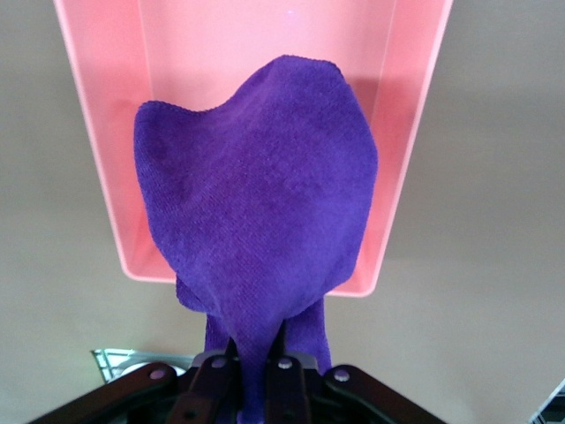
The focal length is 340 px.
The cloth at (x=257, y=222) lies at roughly 14.9 cm from the camera.
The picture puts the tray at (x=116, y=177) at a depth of 28.8 cm.
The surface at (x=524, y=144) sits 34.5 cm from the camera.
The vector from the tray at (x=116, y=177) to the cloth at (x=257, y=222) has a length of 19.4 cm.
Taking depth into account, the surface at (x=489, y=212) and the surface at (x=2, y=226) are 59.3 cm apart.
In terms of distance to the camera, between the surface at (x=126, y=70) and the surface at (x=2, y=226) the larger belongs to the surface at (x=2, y=226).
